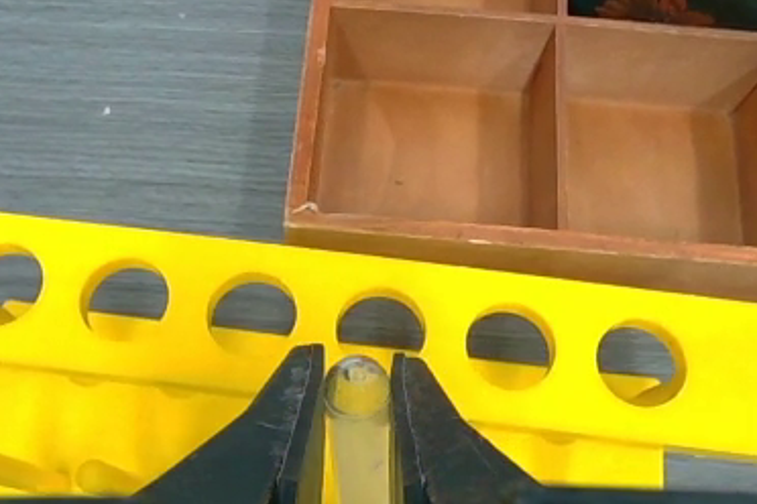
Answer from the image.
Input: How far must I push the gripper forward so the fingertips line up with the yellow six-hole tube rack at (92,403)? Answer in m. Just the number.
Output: 0.053
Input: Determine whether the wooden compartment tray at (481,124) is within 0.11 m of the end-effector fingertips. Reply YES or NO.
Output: NO
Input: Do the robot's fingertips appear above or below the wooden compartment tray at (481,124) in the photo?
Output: below
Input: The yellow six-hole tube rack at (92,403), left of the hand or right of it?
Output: left
